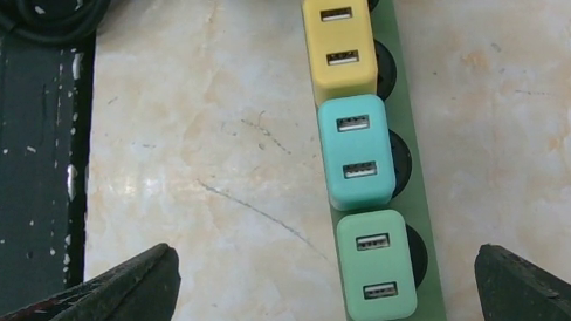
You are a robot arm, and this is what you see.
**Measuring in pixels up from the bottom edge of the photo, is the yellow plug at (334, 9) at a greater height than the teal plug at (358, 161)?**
yes

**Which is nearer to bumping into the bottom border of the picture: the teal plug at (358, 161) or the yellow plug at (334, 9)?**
the teal plug

